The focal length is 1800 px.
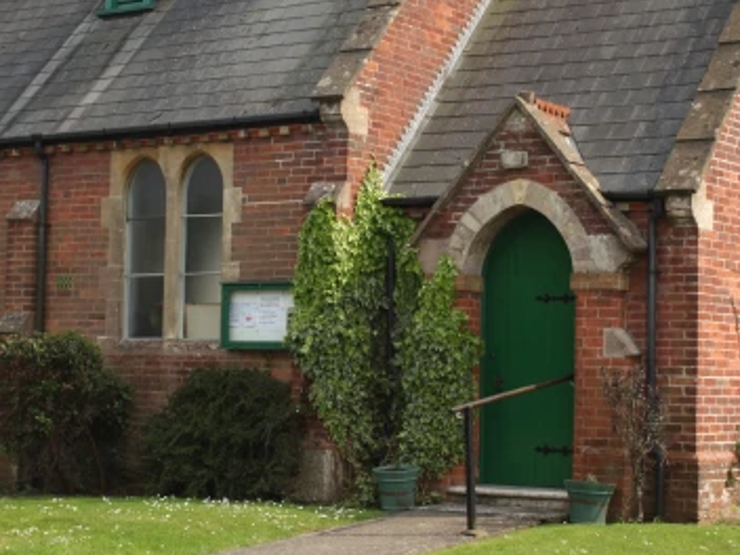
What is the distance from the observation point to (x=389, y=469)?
1895 centimetres

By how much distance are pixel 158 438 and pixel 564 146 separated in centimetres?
594

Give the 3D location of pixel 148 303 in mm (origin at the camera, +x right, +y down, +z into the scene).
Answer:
(-2737, 322, 22286)

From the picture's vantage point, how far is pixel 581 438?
59.7 ft

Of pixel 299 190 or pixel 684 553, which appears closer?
pixel 684 553

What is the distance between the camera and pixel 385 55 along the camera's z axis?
20595mm

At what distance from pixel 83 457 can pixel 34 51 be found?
617cm

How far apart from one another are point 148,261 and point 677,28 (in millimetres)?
7062

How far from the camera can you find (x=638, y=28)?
20720mm

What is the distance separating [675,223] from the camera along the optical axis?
18.0 m

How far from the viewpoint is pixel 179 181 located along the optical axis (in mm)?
21651

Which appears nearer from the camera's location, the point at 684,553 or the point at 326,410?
the point at 684,553

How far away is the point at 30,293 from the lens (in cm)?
2268

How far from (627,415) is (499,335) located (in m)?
2.16

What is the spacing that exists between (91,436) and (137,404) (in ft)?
2.20

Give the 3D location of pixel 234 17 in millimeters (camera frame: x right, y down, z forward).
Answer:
(-1725, -3301, 22784)

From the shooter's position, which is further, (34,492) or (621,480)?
(34,492)

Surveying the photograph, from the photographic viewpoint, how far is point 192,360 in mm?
21398

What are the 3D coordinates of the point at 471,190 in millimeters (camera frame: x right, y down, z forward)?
(1086, -929, 19119)

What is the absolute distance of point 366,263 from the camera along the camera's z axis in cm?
1991

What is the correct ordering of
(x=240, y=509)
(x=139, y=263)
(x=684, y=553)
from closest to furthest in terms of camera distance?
(x=684, y=553)
(x=240, y=509)
(x=139, y=263)

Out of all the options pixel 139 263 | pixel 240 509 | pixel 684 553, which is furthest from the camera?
pixel 139 263

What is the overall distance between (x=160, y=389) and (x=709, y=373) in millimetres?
6889
